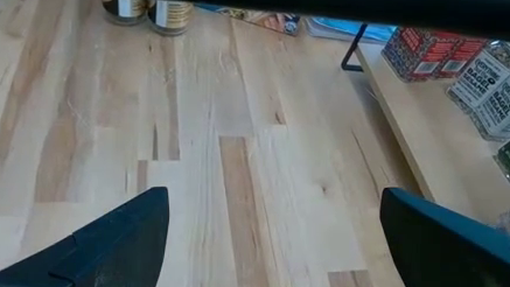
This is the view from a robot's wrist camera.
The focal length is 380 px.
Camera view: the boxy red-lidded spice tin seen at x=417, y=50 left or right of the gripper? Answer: Right for the boxy red-lidded spice tin seen at x=417, y=50.
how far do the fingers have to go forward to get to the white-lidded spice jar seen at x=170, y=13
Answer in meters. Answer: About 0.414 meters.
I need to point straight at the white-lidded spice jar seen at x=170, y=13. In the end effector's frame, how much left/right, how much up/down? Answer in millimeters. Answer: In gripper coordinates, pointing the fingers straight at the white-lidded spice jar seen at x=170, y=13 calls for a shift of 103 millimeters to the left and 37 millimeters up.
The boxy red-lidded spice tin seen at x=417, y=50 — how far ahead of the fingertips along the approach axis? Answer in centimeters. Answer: About 38.3 centimeters along the axis.
